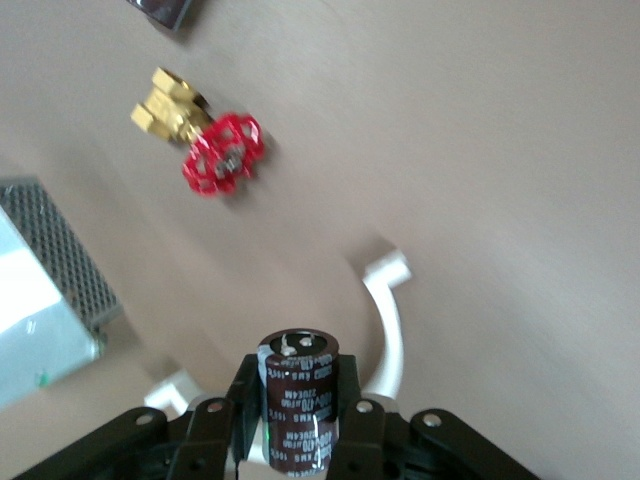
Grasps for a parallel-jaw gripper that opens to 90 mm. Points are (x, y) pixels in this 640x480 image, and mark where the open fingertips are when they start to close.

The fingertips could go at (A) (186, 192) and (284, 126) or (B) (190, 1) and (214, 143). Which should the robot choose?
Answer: A

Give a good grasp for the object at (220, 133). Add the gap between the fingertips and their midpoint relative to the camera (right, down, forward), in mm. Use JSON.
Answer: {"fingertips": [[174, 200], [293, 107]], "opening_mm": 90, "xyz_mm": [-53, -51, 223]}

